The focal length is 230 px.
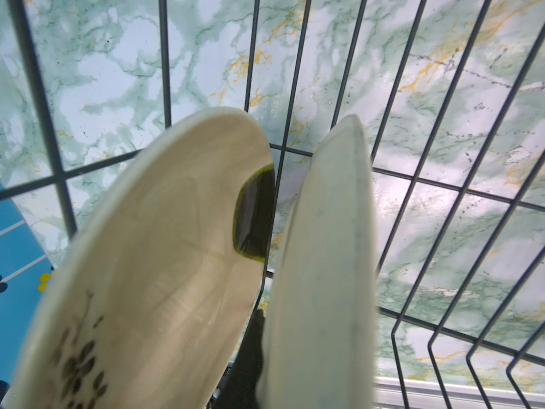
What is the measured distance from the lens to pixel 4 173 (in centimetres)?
25.5

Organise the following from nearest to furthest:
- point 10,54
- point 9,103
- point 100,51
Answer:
point 100,51 → point 10,54 → point 9,103

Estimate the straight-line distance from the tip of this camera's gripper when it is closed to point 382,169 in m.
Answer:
0.12

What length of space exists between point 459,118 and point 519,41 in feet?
0.13

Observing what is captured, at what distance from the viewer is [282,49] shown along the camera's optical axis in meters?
0.14

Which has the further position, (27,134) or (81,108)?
(27,134)

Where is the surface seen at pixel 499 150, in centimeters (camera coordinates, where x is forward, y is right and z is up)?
(13.3, 13.6, 3.0)

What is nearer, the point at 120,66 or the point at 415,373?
the point at 120,66

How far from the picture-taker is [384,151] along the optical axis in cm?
14.9

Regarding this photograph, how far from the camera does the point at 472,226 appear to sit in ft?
0.51

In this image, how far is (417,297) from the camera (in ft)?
0.62

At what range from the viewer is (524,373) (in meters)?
0.20

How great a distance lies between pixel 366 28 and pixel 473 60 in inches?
2.38

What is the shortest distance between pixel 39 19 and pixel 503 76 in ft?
1.04

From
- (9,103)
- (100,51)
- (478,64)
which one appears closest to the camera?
(478,64)

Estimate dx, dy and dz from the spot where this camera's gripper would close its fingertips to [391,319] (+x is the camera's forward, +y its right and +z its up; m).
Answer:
(0.109, 0.104, -0.049)

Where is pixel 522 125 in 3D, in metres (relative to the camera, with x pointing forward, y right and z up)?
(0.125, 0.143, 0.042)

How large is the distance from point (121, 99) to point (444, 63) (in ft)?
0.74

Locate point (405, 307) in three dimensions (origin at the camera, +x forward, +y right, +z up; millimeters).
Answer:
(197, 112, -81)

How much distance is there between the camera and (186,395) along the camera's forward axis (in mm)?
123

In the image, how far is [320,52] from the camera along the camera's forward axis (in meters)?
0.13

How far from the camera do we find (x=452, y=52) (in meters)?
0.12

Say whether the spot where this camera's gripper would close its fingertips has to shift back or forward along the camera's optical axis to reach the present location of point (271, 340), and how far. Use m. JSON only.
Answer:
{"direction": "back", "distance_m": 0.024}

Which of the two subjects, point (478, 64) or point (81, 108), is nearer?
point (478, 64)

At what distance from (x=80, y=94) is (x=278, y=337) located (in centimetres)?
23.8

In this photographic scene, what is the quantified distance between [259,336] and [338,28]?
15.2 centimetres

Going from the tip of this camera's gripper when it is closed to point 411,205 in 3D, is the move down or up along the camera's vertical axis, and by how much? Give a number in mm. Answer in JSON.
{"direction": "up", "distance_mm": 45}
